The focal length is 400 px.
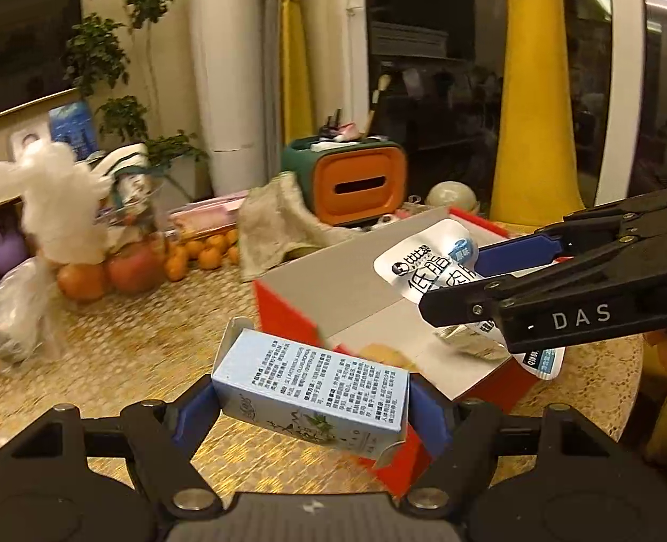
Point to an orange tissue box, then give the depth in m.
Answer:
(359,186), 0.654 m

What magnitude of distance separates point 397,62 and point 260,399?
2.05 metres

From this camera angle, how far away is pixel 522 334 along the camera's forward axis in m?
0.12

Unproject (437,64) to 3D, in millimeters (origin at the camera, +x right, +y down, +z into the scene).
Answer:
(669, -1296, 2221)

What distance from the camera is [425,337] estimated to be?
17.22 inches

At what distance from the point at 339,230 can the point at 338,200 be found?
2.56 inches

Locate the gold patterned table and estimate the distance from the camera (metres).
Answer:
(118, 335), 0.453 metres

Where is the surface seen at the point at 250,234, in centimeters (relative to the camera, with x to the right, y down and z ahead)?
(-12.8, -5.7, 61.1)

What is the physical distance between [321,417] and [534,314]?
7.7 centimetres

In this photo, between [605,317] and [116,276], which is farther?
[116,276]

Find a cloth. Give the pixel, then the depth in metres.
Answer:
[284, 224], 0.635 metres

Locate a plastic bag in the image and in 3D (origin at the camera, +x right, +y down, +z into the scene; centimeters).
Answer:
(16,319), at (-38.5, 5.6, 37.1)

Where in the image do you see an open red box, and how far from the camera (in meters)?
(359, 293), 0.447 meters

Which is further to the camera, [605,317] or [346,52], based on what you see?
[346,52]

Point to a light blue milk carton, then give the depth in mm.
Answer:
[312,392], 126 mm

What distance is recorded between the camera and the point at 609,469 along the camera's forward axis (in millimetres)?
57

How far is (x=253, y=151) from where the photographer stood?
67.04 inches

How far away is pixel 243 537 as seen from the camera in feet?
0.16

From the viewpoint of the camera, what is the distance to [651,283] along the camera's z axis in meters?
0.09

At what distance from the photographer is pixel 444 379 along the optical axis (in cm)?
37.8

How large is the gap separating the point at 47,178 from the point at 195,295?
10.15 inches

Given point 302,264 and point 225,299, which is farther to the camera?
point 225,299

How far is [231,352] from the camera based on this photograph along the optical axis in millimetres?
135
